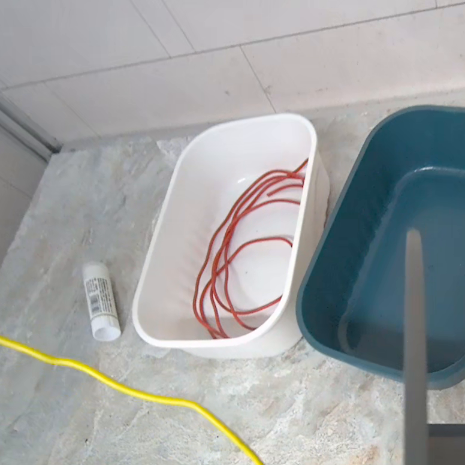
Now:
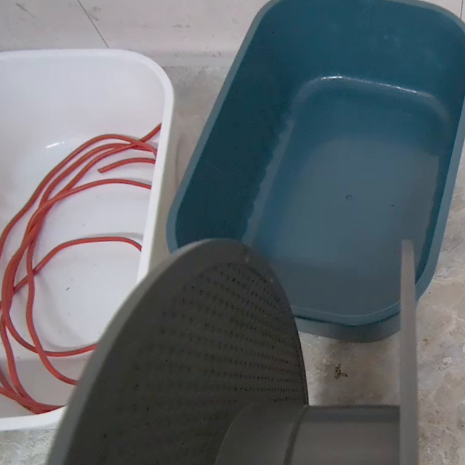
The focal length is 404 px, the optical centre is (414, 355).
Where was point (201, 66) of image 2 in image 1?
[334, 116]
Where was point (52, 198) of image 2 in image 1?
[239, 214]
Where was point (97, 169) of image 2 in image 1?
[266, 194]
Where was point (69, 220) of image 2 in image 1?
[248, 228]
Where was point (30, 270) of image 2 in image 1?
[226, 261]
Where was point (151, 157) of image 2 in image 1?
[300, 183]
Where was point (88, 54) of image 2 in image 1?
[268, 119]
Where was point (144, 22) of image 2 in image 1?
[299, 90]
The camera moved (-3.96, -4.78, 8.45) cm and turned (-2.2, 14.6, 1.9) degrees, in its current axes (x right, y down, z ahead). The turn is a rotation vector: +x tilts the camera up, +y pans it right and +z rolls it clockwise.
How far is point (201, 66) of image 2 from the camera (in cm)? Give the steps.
Same point in image 1: (334, 116)
Lens distortion: small, but non-square pixels can throw off triangulation
Estimated depth ≈ 37.5 cm
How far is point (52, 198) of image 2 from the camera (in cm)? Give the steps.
Same point in image 1: (239, 214)
Lens distortion: small, but non-square pixels can throw off triangulation
Estimated depth ≈ 30.8 cm
